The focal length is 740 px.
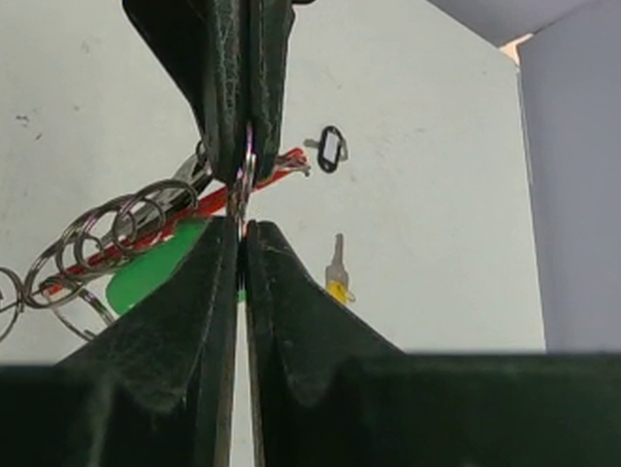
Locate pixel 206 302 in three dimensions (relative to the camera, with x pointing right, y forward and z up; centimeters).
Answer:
(-1.4, 10.1, -0.9)

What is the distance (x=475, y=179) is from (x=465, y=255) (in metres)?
0.100

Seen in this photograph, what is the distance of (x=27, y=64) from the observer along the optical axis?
0.492 metres

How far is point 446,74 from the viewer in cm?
85.6

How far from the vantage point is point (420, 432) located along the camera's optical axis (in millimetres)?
33

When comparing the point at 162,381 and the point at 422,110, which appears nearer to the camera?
the point at 162,381

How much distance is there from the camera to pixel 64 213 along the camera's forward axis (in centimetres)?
48.3

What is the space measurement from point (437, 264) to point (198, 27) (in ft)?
1.922

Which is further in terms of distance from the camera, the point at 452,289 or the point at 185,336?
the point at 452,289

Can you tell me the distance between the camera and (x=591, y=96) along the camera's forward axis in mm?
886

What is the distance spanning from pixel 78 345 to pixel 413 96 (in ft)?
1.542

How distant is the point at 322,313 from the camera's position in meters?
0.096

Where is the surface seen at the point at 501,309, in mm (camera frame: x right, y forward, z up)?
(194, 788, -76)

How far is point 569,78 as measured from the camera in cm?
92.2

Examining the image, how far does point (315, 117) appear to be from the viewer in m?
0.679

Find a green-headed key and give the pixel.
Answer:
[157, 268]

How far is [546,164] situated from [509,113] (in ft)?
0.250

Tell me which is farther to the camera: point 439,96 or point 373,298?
point 439,96
